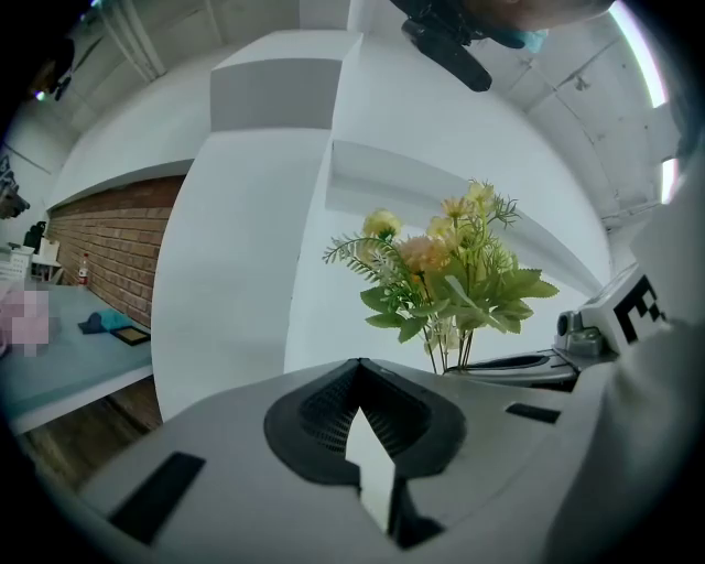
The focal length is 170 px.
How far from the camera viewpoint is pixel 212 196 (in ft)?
1.008

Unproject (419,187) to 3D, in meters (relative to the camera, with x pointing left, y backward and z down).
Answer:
(-0.249, -0.562, -0.355)

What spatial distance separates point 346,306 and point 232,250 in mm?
360

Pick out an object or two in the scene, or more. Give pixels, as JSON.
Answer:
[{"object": "flowers", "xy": [446, 281]}]

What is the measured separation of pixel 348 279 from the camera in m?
0.537

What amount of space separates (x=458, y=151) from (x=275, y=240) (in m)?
0.596

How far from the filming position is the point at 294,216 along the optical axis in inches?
13.08

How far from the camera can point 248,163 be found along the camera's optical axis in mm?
325

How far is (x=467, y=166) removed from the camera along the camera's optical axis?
423mm

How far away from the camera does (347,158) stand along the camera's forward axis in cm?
46.8

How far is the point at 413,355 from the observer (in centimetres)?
55.6

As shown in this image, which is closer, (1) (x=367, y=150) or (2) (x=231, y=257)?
(2) (x=231, y=257)

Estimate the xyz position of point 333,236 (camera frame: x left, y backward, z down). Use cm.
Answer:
(6.7, -53.4, -14.7)

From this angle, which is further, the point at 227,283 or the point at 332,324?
the point at 332,324

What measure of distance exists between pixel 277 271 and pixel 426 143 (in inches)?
21.66

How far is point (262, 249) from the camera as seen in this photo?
320mm

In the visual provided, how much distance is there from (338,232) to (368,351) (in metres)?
0.413

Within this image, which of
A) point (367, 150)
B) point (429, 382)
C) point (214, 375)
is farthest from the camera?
point (367, 150)
